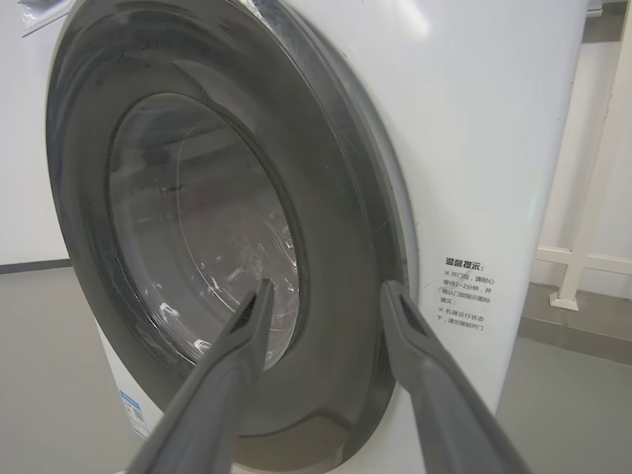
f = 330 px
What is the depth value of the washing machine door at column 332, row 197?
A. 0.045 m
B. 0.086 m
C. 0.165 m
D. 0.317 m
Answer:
C. 0.165 m
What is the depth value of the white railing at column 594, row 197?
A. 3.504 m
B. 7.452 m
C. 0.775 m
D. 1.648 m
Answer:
C. 0.775 m
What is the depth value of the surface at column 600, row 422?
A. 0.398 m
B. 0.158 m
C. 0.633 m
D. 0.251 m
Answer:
C. 0.633 m
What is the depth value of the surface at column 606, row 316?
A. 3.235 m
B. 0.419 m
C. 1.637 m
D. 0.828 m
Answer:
D. 0.828 m
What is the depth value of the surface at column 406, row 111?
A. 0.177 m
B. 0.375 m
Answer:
A. 0.177 m
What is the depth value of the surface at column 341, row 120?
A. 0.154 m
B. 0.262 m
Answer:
A. 0.154 m
